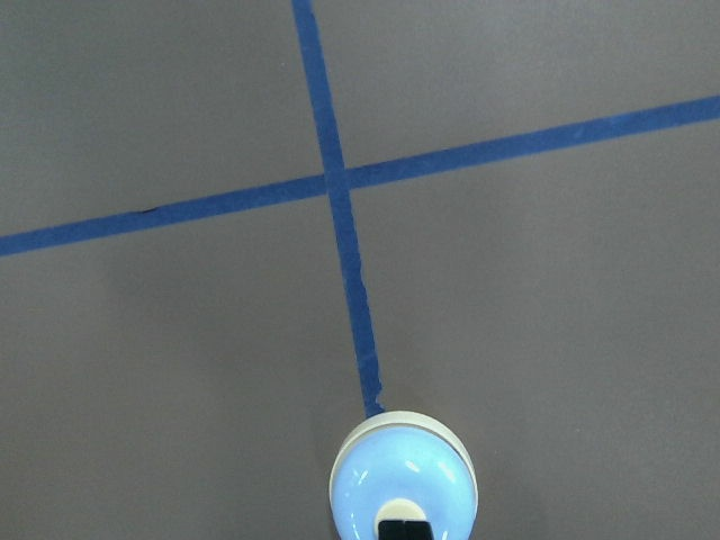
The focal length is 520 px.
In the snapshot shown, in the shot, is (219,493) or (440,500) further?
(219,493)

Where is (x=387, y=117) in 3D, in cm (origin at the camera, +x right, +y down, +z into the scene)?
(1.2, -6.7, 23.1)

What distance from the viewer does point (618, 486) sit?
0.737ft

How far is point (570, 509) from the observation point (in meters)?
0.227

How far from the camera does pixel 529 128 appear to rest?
22.3cm

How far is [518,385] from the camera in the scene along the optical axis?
0.748ft

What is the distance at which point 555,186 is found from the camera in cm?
22.3

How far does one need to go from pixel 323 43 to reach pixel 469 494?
0.197 meters

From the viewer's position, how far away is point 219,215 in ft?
0.790

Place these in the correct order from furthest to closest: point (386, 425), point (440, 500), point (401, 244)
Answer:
1. point (401, 244)
2. point (386, 425)
3. point (440, 500)

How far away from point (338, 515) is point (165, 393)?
0.104m

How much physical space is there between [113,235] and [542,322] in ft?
0.663

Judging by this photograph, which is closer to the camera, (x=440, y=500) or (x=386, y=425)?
(x=440, y=500)

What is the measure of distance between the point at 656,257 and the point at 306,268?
0.151 metres

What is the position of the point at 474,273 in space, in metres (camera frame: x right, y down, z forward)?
(0.050, 0.003, 0.229)

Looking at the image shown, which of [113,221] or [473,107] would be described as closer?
[473,107]

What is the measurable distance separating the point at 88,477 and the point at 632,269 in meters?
0.270

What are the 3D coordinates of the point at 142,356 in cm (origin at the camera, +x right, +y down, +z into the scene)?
(-10.4, 4.2, 24.7)

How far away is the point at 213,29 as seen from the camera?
23.7 centimetres

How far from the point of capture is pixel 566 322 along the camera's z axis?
0.225 meters

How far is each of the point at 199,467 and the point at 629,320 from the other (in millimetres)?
206

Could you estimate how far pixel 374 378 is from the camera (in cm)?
23.5

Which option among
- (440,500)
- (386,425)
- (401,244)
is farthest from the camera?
(401,244)
